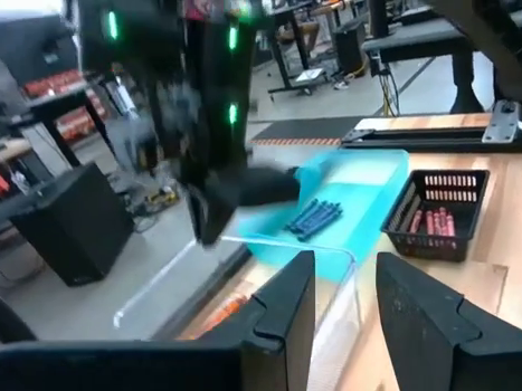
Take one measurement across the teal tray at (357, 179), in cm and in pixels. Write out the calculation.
True size ≈ 27.5 cm
Opposite edges: (276, 267), (396, 150)
Apparent size = sqrt((396 - 276)^2 + (267 - 150)^2) = 168 px
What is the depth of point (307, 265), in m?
0.094
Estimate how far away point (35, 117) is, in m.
2.666
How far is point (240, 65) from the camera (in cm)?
29.5
